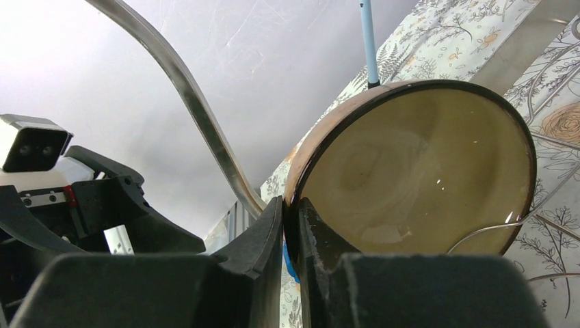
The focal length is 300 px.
<question>Which sits in front relative to the camera, the spot at column 202, row 226 or the spot at column 142, row 179?
a: the spot at column 202, row 226
b: the spot at column 142, row 179</question>
<answer>b: the spot at column 142, row 179</answer>
<question>At what distance from the camera does the spot at column 217, row 234 appear?
a: 403 mm
b: 673 mm</question>
<answer>b: 673 mm</answer>
<question>Find the depth of the spot at column 8, row 98.
a: 522 mm
b: 131 mm
c: 208 mm
d: 329 mm</question>
<answer>a: 522 mm</answer>
